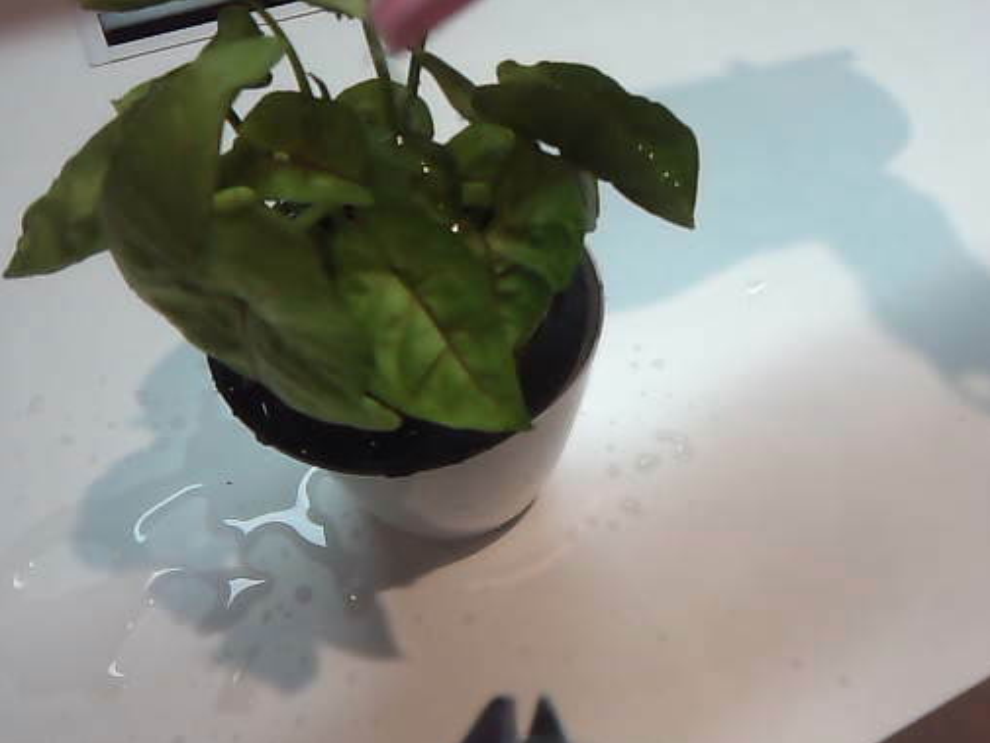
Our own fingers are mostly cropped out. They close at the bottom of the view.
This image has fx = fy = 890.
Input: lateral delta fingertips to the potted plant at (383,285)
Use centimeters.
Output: Left 4.8cm
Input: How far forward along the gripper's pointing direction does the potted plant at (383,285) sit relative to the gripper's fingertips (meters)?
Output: 0.137m
